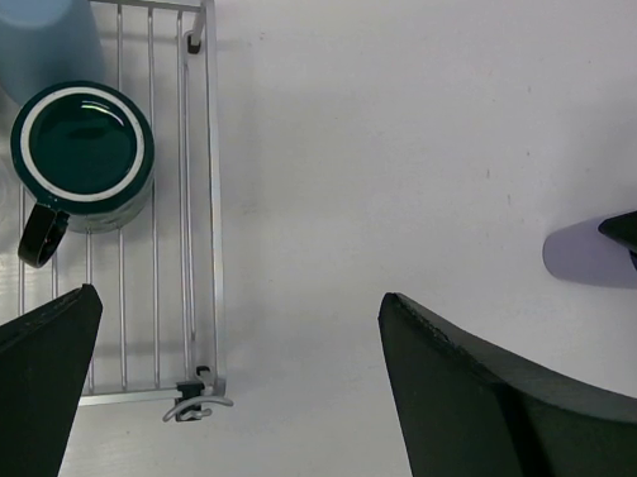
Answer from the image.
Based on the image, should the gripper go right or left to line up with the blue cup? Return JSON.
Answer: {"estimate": "left"}
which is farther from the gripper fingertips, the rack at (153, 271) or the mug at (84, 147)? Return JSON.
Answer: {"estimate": "rack"}
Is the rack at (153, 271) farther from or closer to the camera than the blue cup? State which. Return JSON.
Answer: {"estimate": "farther"}
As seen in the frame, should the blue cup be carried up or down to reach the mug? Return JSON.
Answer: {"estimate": "down"}
